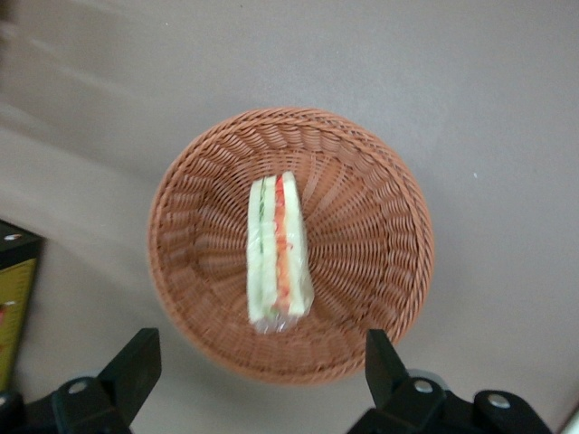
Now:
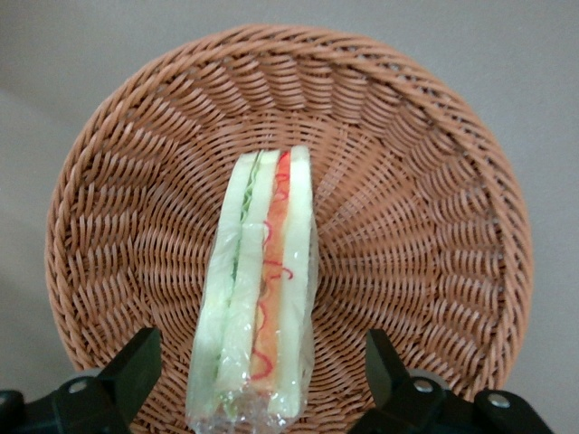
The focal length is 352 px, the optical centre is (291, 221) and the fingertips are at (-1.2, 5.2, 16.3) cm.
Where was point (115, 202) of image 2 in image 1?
[181, 222]
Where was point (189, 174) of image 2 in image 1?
[222, 197]
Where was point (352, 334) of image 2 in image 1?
[339, 281]
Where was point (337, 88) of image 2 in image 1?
[303, 135]
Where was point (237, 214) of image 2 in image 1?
[257, 218]
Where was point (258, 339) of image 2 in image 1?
[279, 280]
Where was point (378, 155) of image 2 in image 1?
[336, 167]
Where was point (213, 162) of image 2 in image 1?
[236, 187]
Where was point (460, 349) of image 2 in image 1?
[404, 278]
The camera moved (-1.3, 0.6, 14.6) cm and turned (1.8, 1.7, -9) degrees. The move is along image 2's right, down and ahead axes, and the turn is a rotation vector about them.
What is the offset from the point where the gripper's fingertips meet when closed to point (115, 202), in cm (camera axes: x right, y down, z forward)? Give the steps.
Same point in image 1: (181, 222)
Lens distortion: small
Without the rotation = (181, 222) rotated by (-1.8, -1.7, 9) degrees = (170, 215)
Parallax in x = 170 − 115 = 55 px
Pixels from centre = 170 − 291 = -121 px
Depth = (focal length × move right − pixels from centre × move ahead) / parallax = (352 × (-1.3) − (-121) × 14.6) / 55 = (-457.6 − (-1766.6)) / 55 = 1309 / 55 = 23.8 cm
Right of the camera = (x − centre x) × depth / focal length = (115 − 291) × 23.8 / 352 = -11.9 cm
Down from the camera = (y − centre y) × depth / focal length = (202 − 221) × 23.8 / 352 = -1.3 cm
From the fingertips = (right, down, depth) − fingertips = (-11.9, -1.3, 23.8) − (-1.2, 5.2, 16.3) = (-10.7, -6.5, 7.5) cm
If I closed now, would that point be between the fingertips? no
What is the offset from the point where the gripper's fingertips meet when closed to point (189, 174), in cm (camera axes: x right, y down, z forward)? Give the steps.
Same point in image 1: (222, 197)
Lens distortion: small
Without the rotation = (222, 197) rotated by (-1.8, -1.7, 9) degrees = (215, 197)
Parallax in x = 215 − 189 = 26 px
Pixels from centre = 215 − 291 = -76 px
Depth = (focal length × move right − pixels from centre × move ahead) / parallax = (352 × (-1.3) − (-76) × 14.6) / 26 = (-457.6 − (-1109.6)) / 26 = 652 / 26 = 25.1 cm
Right of the camera = (x − centre x) × depth / focal length = (189 − 291) × 25.1 / 352 = -7.3 cm
Down from the camera = (y − centre y) × depth / focal length = (174 − 221) × 25.1 / 352 = -3.4 cm
From the fingertips = (right, down, depth) − fingertips = (-7.3, -3.4, 25.1) − (-1.2, 5.2, 16.3) = (-6.1, -8.6, 8.8) cm
If I closed now, would that point be between the fingertips? no
